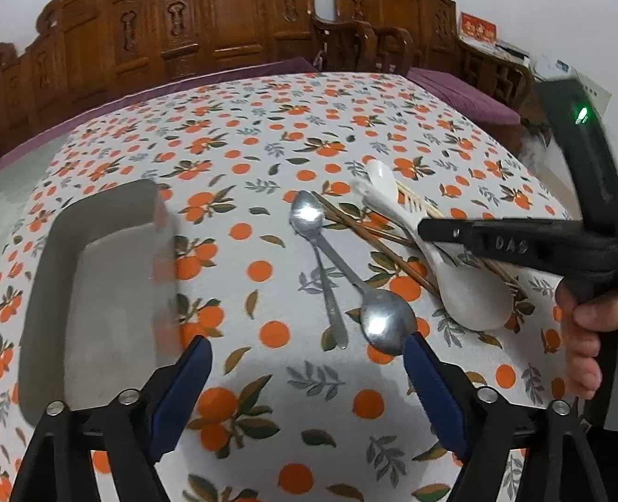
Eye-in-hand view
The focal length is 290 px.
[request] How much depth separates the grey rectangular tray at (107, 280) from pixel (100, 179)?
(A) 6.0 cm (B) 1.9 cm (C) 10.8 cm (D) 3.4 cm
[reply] C
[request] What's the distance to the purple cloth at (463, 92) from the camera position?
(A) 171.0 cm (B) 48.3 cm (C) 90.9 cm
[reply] C
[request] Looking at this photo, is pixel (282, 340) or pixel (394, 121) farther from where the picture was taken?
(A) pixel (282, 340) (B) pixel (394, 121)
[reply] B
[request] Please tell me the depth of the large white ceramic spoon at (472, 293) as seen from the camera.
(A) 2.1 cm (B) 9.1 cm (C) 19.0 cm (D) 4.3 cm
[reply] C
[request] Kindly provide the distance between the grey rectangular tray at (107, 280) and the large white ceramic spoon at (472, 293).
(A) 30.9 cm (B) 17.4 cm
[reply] A
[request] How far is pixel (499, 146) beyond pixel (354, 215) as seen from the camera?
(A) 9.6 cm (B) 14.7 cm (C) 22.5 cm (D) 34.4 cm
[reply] B
